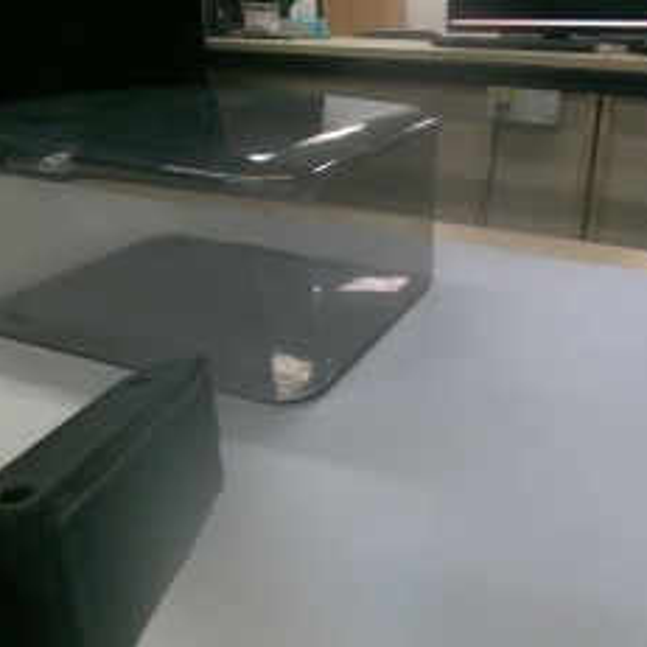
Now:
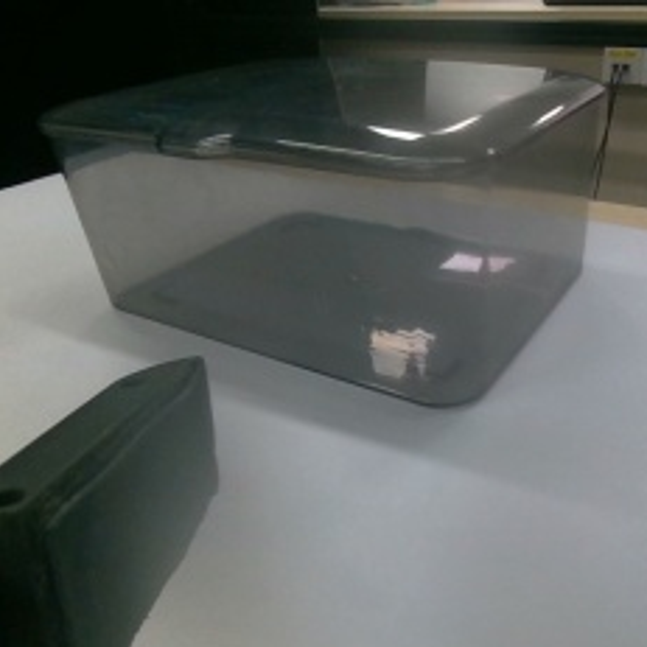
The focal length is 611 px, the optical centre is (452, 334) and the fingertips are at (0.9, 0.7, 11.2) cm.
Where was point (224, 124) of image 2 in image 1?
[67, 143]
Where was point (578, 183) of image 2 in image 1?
[421, 205]
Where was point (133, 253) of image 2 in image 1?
out of view
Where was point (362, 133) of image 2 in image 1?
[198, 153]
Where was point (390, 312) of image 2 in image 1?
[243, 322]
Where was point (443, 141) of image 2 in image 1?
[275, 161]
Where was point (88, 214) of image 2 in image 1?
out of view
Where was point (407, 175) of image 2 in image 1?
[238, 190]
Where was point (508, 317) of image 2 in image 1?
[351, 324]
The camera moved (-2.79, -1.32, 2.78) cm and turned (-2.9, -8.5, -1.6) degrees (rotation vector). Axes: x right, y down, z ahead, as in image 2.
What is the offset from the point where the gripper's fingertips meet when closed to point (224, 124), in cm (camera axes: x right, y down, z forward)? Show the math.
Same point in image 1: (67, 143)
Lens distortion: too large to triangulate
Depth ~ 23.4 cm
Right of the camera = (x - centre x) * depth / focal length = (224 - 452) * 23.4 / 611 = -8.7 cm
Down from the camera = (y - centre y) * depth / focal length = (124 - 334) * 23.4 / 611 = -8.0 cm
From the fingertips = (right, down, depth) - fingertips = (-8.7, -8.0, 23.4) - (0.9, 0.7, 11.2) = (-9.6, -8.7, 12.2) cm
Between the fingers? no
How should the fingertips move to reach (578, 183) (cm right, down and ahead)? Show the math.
Same point in image 1: (421, 205)
Lens distortion: small
With the camera's turn undone = (421, 205) rotated by (2.9, 8.5, 1.6) degrees = (516, 172)
Disparity in x = 516 - 578 = -62 px
Pixels from centre = 516 - 452 = 64 px
Depth = (focal length * move right - pixels from centre * move ahead) / disparity = (611 * (-2.79) - 64 * 2.78) / (-62) = (-1704.69 - 177.92) / (-62) = -1882.61 / (-62) = 30.4 cm
Right of the camera = (x - centre x) * depth / focal length = (578 - 452) * 30.4 / 611 = 6.3 cm
Down from the camera = (y - centre y) * depth / focal length = (183 - 334) * 30.4 / 611 = -7.5 cm
From the fingertips = (right, down, depth) - fingertips = (6.3, -7.5, 30.4) - (0.9, 0.7, 11.2) = (5.4, -8.2, 19.2) cm
Between the fingers? no
